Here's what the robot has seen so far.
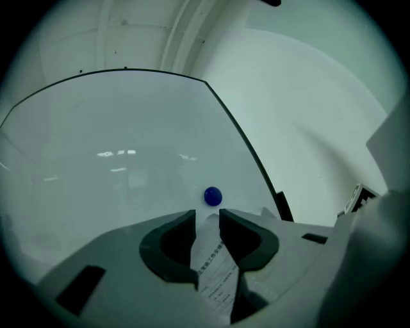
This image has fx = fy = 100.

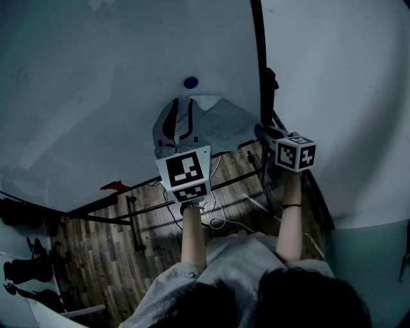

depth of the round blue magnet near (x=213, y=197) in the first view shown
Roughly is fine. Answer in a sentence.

The round blue magnet near (x=213, y=197) in the first view shown lies at roughly 0.14 meters from the camera.

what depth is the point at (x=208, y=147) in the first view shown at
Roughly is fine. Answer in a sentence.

The z-distance from the camera to the point at (x=208, y=147) in the first view shown is 0.19 meters.

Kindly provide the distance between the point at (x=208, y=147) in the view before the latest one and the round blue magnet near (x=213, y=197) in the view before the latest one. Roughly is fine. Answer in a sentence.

The Euclidean distance from the point at (x=208, y=147) in the view before the latest one to the round blue magnet near (x=213, y=197) in the view before the latest one measures 0.10 meters.

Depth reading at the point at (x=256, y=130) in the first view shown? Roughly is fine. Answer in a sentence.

From where the picture was taken, the point at (x=256, y=130) in the first view shown is about 0.67 meters away.

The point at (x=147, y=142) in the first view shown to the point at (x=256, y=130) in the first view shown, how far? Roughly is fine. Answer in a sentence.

distance from the point at (x=147, y=142) in the first view shown to the point at (x=256, y=130) in the first view shown is roughly 0.75 meters

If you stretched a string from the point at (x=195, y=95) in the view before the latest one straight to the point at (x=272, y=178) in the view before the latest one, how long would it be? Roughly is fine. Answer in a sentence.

The distance separating the point at (x=195, y=95) in the view before the latest one and the point at (x=272, y=178) in the view before the latest one is roughly 0.67 meters.

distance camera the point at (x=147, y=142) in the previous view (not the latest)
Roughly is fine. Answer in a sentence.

The depth at the point at (x=147, y=142) in the previous view (not the latest) is 0.14 meters.

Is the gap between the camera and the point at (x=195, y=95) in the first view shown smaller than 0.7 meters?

yes

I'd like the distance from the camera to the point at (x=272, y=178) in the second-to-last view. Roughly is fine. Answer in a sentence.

The point at (x=272, y=178) in the second-to-last view lies at roughly 0.59 meters from the camera.

